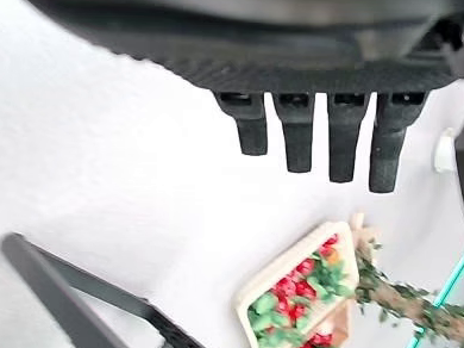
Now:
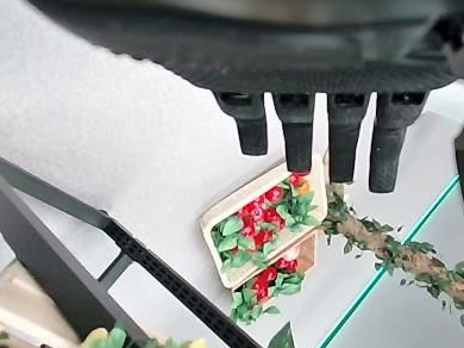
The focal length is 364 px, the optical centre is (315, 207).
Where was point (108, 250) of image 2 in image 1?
[148, 339]
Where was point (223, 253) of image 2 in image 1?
[258, 332]
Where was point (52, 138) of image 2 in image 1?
[101, 233]
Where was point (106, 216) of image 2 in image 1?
[147, 304]
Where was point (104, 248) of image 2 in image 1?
[143, 337]
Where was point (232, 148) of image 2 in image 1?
[264, 225]
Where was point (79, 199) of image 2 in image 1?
[122, 289]
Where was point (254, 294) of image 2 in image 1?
out of view
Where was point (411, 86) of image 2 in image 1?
on the gripper
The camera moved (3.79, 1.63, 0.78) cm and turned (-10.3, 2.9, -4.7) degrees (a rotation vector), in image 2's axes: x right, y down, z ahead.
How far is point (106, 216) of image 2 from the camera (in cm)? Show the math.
In image 1: (147, 304)
Lens distortion: small
Corrected for the turn = (147, 304) rotated by (10.3, -2.9, 4.7) degrees = (124, 223)
Shift in x = 124 - 106 = 18 px
Pixels from centre = 124 - 315 = -191 px
Depth = (focal length × move right - pixels from centre × move ahead) / shift = (364 × 3.79 - (-191) × 0.78) / 18 = (1379.56 - (-148.98)) / 18 = 1528.54 / 18 = 84.9 cm
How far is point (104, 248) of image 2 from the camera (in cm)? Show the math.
In image 1: (143, 337)
Lens distortion: small
Corrected for the turn = (143, 337) rotated by (10.3, -2.9, 4.7) degrees = (121, 255)
Shift in x = 121 - 104 = 17 px
Pixels from centre = 121 - 315 = -194 px
Depth = (focal length × move right - pixels from centre × move ahead) / shift = (364 × 3.79 - (-194) × 0.78) / 17 = (1379.56 - (-151.32)) / 17 = 1530.88 / 17 = 90.1 cm
